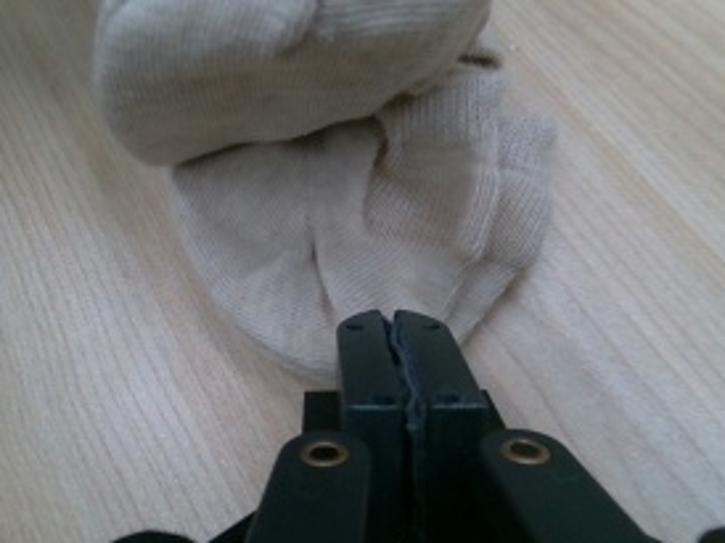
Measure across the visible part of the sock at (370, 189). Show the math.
Physical size ≈ 7.8 cm
Edge pixels: (175, 189), (546, 189)
Size in pixels = 546 - 175 = 371 px
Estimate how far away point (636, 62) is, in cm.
13.6
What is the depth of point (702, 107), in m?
0.130
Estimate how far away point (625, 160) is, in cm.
12.7
